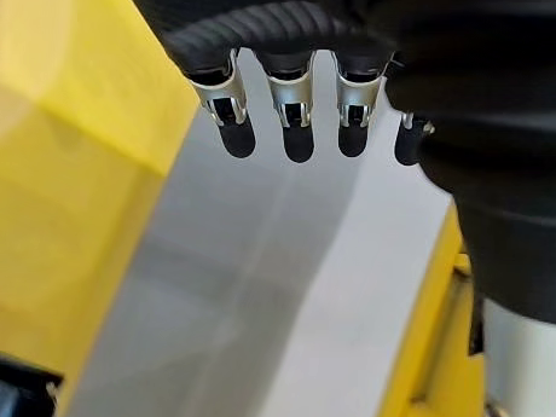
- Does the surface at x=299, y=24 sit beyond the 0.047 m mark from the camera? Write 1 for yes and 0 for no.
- 1
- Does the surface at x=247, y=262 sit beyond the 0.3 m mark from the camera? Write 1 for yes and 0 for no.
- 1
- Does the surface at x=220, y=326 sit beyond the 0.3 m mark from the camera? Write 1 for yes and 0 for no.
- 1
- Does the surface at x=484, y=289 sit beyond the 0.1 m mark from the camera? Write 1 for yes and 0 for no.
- 0
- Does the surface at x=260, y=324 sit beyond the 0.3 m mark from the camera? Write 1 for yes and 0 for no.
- 1
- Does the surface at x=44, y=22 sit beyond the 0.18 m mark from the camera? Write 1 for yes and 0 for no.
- 1
